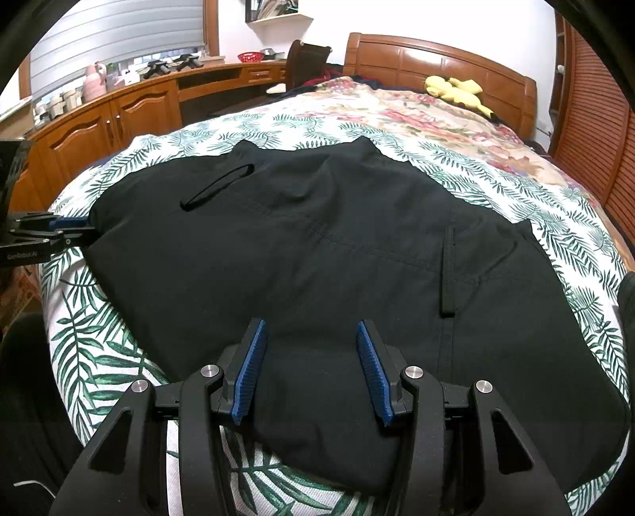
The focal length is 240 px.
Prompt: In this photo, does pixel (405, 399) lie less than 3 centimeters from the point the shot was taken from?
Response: No.

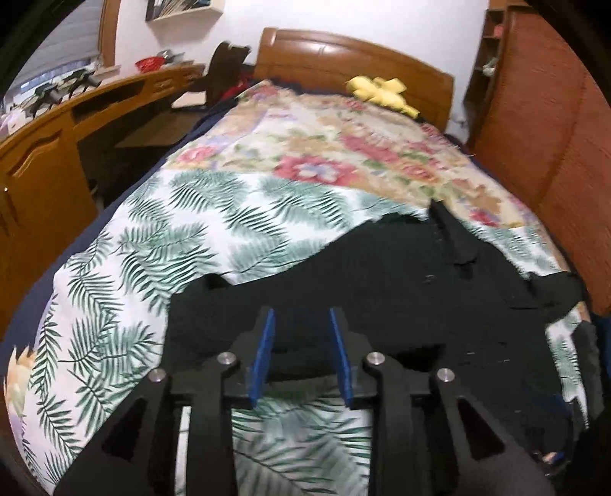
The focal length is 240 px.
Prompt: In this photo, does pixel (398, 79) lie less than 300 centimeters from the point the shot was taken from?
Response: Yes.

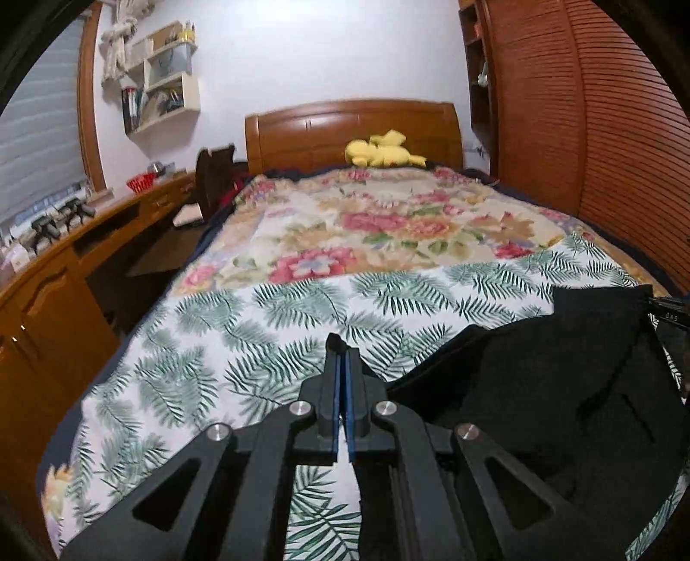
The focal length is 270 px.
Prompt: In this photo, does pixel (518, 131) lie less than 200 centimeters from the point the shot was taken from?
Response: Yes.

